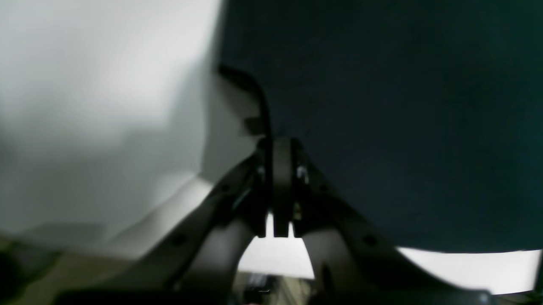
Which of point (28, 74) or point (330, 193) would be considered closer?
point (330, 193)

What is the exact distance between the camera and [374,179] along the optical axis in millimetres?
153

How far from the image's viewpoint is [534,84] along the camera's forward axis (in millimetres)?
177

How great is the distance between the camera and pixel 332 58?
0.17 m

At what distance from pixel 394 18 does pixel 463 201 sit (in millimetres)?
149

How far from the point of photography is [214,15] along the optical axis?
0.17 meters

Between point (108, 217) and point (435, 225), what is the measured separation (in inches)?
8.55

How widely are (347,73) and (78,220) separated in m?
0.20

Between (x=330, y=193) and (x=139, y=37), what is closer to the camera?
(x=330, y=193)

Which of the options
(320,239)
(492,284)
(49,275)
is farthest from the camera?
(492,284)

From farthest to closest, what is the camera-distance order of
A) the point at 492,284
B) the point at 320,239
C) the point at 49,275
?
the point at 492,284, the point at 49,275, the point at 320,239

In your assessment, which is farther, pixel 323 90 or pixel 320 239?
pixel 323 90

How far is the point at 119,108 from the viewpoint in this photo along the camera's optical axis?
0.493ft

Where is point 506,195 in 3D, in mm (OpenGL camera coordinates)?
(187, -34, -177)

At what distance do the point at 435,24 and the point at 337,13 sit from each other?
7.8 centimetres

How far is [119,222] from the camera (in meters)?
0.14

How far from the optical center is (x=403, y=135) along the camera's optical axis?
157 millimetres

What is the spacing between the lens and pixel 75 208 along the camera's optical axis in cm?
14.1

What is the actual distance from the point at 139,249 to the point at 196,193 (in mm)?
49

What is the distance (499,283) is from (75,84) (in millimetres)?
357

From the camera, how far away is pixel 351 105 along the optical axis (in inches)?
6.12

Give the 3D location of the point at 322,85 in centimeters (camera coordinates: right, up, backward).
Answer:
(3.4, 4.5, -15.5)

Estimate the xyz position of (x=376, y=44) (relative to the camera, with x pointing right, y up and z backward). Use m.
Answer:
(0.080, 0.082, -0.175)
